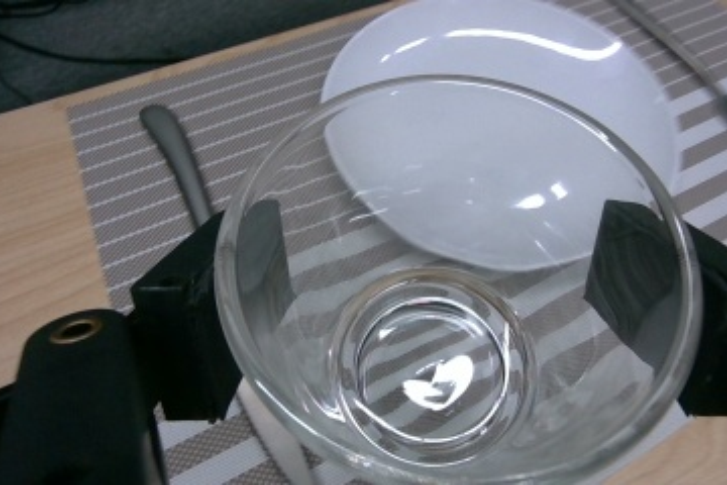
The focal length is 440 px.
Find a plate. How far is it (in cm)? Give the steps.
Position in the image: (511, 61)
Edge pixels: (358, 33), (668, 109)
Apparent span = √((668 - 358)² + (109 - 33)²) = 319 px
Physical span ≈ 18.9 cm
Distance from the camera = focal length × physical span / apparent span = 440 × 18.9 / 319 = 26.1 cm
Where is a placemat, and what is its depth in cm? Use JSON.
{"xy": [116, 172], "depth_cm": 23.8}
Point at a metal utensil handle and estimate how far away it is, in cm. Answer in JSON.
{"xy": [176, 168], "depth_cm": 23.4}
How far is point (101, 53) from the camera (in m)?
1.254
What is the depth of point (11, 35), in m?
1.261
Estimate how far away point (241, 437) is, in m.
0.182
